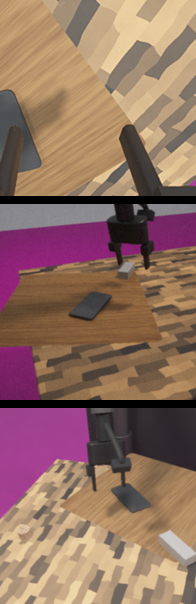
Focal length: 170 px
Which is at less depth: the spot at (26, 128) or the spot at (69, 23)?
the spot at (69, 23)

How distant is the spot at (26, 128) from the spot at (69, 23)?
approximately 0.150 m

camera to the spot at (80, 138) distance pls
approximately 0.260 m

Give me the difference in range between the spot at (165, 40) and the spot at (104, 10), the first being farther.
approximately 0.037 m

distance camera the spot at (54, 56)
approximately 0.198 m

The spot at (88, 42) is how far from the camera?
approximately 0.203 m

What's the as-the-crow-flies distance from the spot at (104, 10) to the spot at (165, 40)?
approximately 0.087 m

